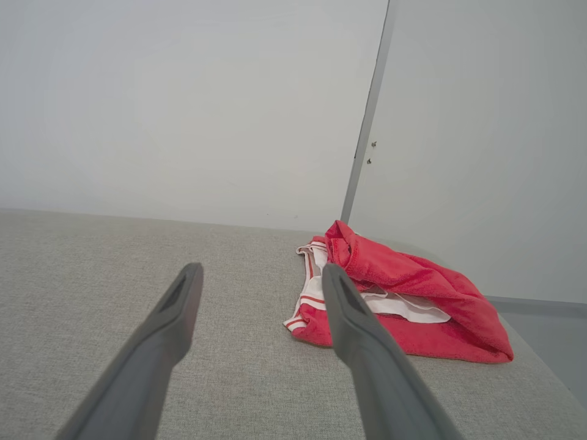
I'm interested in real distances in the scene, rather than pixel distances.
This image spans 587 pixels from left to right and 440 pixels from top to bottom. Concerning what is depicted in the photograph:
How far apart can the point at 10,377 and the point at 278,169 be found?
20.83 inches

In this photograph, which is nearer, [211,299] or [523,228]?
[211,299]

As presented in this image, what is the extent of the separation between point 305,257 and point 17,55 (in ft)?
2.05

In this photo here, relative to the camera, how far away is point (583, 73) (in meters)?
0.66

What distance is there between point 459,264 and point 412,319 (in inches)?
24.30

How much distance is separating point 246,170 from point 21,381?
0.50 meters

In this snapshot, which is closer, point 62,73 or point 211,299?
point 211,299

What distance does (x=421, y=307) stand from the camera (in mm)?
320

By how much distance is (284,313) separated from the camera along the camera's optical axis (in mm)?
302

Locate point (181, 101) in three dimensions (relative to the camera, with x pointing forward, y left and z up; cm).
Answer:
(55.5, 21.5, 22.7)

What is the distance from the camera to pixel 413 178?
73.5 cm

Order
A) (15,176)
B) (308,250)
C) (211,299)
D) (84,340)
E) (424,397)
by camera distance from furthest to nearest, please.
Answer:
(15,176)
(308,250)
(211,299)
(84,340)
(424,397)

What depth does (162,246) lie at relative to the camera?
37.4 cm

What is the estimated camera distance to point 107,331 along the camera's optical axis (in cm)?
24.3

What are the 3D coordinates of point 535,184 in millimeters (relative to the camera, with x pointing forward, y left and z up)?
(766, -569, 83)

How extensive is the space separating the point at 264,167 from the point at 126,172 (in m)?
0.29

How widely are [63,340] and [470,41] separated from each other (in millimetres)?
784

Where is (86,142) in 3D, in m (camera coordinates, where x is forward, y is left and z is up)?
(0.559, 0.417, 0.158)

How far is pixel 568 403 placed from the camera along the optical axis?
0.915 feet

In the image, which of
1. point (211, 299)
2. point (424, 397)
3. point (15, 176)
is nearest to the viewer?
point (424, 397)

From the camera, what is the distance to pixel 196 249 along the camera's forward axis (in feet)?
1.25

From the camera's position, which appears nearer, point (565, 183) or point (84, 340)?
point (84, 340)

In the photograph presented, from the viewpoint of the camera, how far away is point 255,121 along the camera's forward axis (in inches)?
23.26
